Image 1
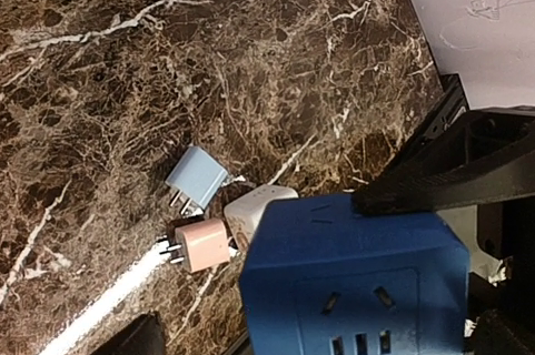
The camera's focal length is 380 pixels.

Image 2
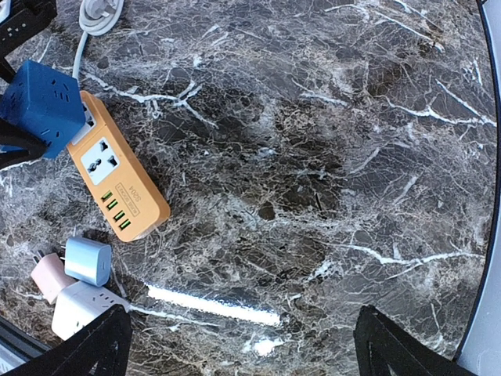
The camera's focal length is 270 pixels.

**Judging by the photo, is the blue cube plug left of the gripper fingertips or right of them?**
Left

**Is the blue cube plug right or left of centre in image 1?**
Right

